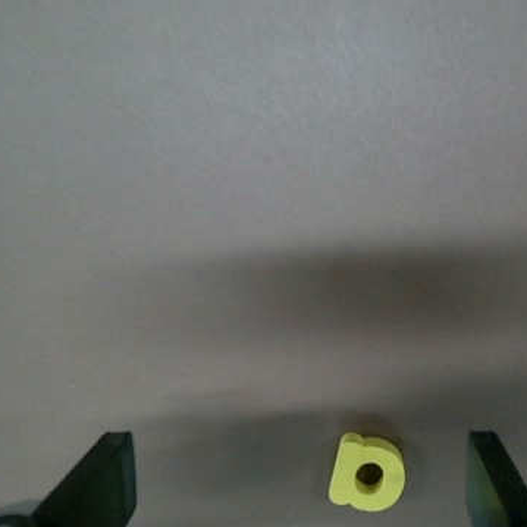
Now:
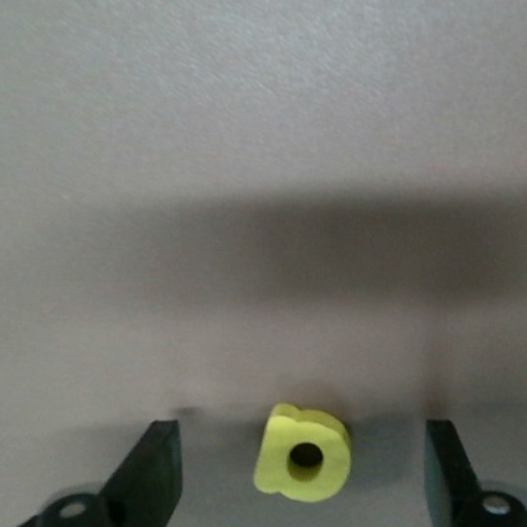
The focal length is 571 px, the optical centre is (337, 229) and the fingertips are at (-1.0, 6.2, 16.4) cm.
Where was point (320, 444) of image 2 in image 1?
[381, 464]
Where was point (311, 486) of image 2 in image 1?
[375, 498]
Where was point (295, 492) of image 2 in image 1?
[362, 503]
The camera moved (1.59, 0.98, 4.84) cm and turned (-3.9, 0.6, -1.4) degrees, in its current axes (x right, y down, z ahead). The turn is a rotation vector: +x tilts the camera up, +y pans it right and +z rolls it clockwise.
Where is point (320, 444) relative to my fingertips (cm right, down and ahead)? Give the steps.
In image 1: (381, 464)
Lens distortion: small
Without the rotation = (381, 464) rotated by (3.9, -0.6, 1.4) degrees = (369, 420)
Parallax in x = 369 − 320 = 49 px
Pixels from centre = 369 − 337 = 32 px
Depth = (focal length × move right − pixels from centre × move ahead) ÷ parallax = (571 × 1.59 − 32 × 4.84) ÷ 49 = (907.89 − 154.88) ÷ 49 = 753.01 ÷ 49 = 15.4 cm
Right of the camera = (x − centre x) × depth ÷ focal length = (320 − 337) × 15.4 ÷ 571 = -0.5 cm
Down from the camera = (y − centre y) × depth ÷ focal length = (444 − 229) × 15.4 ÷ 571 = 5.8 cm
Offset = (right, down, depth) − fingertips = (-0.5, 5.8, 15.4) − (-1.0, 6.2, 16.4) = (0.5, -0.4, -1.0) cm
Would the fingertips close on that exact spot? yes
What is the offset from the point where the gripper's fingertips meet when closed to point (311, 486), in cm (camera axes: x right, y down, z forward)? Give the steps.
In image 1: (375, 498)
Lens distortion: small
Without the rotation = (375, 498) rotated by (3.9, -0.6, 1.4) degrees = (362, 453)
Parallax in x = 362 − 311 = 51 px
Pixels from centre = 362 − 337 = 25 px
Depth = (focal length × move right − pixels from centre × move ahead) ÷ parallax = (571 × 1.59 − 25 × 4.84) ÷ 51 = (907.89 − 121) ÷ 51 = 786.89 ÷ 51 = 15.4 cm
Right of the camera = (x − centre x) × depth ÷ focal length = (311 − 337) × 15.4 ÷ 571 = -0.7 cm
Down from the camera = (y − centre y) × depth ÷ focal length = (486 − 229) × 15.4 ÷ 571 = 6.9 cm
Offset = (right, down, depth) − fingertips = (-0.7, 6.9, 15.4) − (-1.0, 6.2, 16.4) = (0.3, 0.7, -1.0) cm
Would the fingertips close on that exact spot? yes
